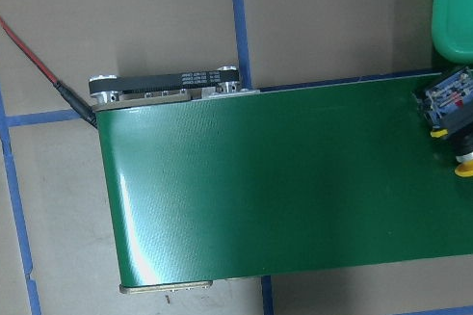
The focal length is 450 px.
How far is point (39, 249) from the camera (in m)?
0.452
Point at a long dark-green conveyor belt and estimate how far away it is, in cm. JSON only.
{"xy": [320, 177], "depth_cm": 36.4}
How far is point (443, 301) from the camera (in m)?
0.455
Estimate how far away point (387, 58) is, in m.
0.414
